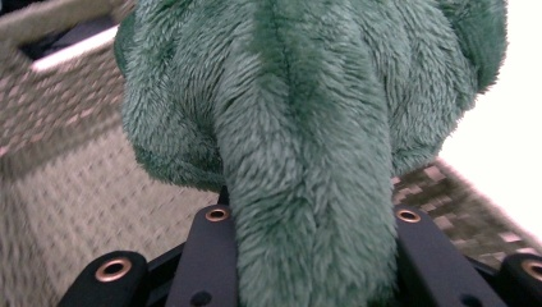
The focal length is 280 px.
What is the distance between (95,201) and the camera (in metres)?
0.254

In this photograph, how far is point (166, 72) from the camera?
81 mm

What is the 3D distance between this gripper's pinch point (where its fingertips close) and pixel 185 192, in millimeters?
173

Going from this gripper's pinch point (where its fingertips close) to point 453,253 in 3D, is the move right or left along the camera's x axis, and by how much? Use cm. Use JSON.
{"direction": "right", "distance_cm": 3.2}

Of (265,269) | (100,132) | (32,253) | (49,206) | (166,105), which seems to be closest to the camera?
(265,269)

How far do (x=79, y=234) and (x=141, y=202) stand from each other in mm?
56

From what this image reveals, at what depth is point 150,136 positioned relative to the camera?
0.086 m

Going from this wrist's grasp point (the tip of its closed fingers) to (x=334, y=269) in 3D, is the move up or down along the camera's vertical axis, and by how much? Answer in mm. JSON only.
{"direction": "down", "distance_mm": 18}

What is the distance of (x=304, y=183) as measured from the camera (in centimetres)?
6.4

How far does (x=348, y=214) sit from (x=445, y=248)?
2.6 centimetres

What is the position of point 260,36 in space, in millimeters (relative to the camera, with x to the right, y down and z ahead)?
(-3, -30, 70)

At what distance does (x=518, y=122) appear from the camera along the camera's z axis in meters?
0.302

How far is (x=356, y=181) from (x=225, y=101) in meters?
0.037

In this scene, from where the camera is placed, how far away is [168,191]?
25.9 cm

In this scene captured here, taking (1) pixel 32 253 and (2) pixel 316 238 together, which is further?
(1) pixel 32 253

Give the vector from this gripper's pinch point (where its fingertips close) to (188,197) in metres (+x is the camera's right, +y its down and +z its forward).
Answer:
(-0.086, 0.033, 0.143)

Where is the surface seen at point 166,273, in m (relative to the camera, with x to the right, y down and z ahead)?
(-0.028, 0.032, 0.074)

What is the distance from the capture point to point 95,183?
26.2cm

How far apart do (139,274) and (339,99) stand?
0.203ft

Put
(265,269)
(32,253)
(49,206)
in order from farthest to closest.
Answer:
(49,206) → (32,253) → (265,269)

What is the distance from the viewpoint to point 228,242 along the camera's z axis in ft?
0.224

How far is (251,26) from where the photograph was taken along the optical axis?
71mm

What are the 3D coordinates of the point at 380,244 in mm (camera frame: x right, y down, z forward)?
(26, 21, 65)

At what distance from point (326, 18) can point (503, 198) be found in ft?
0.960

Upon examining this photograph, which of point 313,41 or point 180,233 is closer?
point 313,41

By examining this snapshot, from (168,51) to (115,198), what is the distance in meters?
0.221

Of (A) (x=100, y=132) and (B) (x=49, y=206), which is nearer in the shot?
(B) (x=49, y=206)
